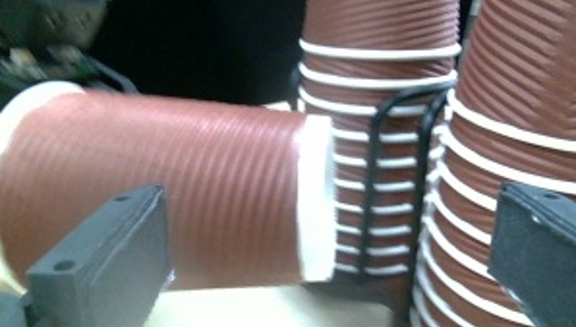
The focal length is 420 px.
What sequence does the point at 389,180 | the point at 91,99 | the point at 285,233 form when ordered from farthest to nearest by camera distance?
the point at 389,180 > the point at 91,99 > the point at 285,233

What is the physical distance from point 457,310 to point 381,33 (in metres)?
0.13

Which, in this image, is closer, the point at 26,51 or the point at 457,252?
the point at 457,252

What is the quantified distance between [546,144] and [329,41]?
117mm

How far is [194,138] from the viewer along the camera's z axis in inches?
5.43

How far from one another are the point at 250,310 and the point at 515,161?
0.548 ft

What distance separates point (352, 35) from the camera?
206 millimetres

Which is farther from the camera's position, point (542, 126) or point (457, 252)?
point (457, 252)

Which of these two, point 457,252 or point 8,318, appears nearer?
point 8,318

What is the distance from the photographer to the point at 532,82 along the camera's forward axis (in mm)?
135

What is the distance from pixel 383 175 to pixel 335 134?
34 millimetres

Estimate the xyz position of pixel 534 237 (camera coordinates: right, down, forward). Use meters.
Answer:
(0.049, 0.015, 0.082)

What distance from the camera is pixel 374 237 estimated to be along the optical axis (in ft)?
0.78

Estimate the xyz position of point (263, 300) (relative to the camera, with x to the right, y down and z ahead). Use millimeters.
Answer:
(-14, 83, 250)

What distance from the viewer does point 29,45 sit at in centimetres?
19.8

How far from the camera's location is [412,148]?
0.22 meters

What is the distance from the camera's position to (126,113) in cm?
14.6

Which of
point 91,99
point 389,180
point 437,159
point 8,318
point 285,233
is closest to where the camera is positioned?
point 8,318

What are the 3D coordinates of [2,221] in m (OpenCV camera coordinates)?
(-0.096, 0.020, 0.141)

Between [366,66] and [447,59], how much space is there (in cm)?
4.4

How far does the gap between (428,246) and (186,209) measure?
11.9 cm

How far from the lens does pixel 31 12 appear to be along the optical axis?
19.0 centimetres

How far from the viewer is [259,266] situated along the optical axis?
13.6 centimetres
